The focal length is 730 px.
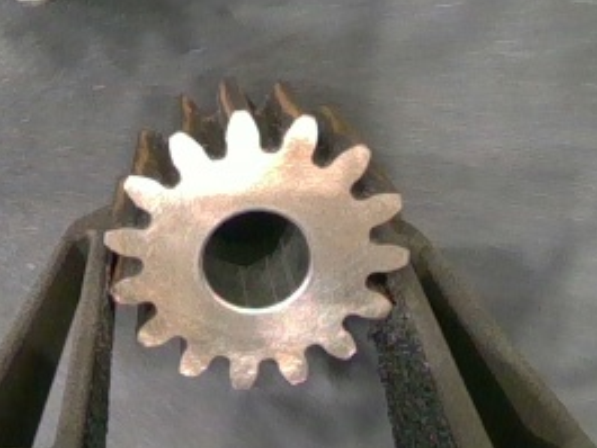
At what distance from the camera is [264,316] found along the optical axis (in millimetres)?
108

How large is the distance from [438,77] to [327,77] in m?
0.02

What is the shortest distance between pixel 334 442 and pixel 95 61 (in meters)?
0.09

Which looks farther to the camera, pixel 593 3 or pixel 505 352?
pixel 593 3

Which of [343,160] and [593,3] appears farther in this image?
[593,3]

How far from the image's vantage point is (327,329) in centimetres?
11.1

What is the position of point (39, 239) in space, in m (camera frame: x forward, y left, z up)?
(0.128, 0.047, -0.003)

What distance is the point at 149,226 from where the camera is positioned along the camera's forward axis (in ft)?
0.33

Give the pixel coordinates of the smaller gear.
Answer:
[253,260]

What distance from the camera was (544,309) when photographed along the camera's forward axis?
0.497 ft

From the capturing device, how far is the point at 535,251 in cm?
14.7

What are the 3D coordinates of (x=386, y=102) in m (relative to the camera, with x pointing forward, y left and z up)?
(0.131, -0.014, 0.021)

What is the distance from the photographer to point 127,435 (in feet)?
0.48

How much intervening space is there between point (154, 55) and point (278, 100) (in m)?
0.02

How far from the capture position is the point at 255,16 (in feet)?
0.40

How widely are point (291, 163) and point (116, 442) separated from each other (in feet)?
0.26

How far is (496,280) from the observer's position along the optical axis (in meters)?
0.15

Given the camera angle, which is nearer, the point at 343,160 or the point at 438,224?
the point at 343,160
